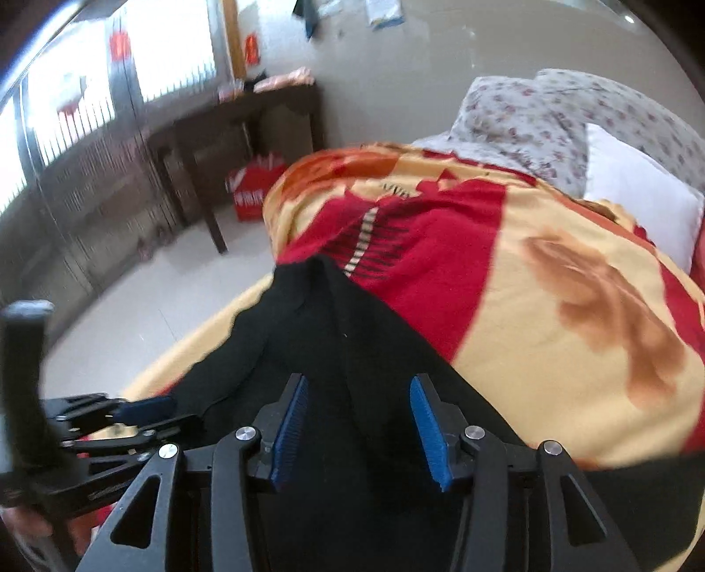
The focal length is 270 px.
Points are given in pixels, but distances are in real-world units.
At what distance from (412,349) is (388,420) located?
0.05m

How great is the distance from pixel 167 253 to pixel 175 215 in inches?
14.44

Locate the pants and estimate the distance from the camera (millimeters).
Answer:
[317, 335], 199 millimeters

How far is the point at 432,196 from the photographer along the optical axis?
0.25 metres

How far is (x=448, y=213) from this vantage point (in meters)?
0.23

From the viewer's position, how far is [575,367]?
5.82 inches

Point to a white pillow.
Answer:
(639,194)

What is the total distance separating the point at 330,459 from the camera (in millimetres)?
144

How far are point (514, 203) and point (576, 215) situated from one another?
0.297ft

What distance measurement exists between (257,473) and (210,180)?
225.8 centimetres

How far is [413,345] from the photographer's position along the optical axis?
17.9cm

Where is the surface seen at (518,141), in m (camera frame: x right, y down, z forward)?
(0.453, -0.470, 0.538)

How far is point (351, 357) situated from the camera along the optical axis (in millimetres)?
177

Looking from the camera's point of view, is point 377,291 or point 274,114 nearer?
point 377,291

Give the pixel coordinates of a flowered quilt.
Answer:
(551, 115)

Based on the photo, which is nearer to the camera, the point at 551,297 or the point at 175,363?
the point at 551,297

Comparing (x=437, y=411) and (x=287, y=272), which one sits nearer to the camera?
(x=437, y=411)

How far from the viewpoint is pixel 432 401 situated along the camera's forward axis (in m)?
0.09

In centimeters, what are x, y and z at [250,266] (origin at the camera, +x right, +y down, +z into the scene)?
(-50.6, -21.7, 123.0)

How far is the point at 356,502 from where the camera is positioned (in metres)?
0.13

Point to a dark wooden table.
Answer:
[247, 119]
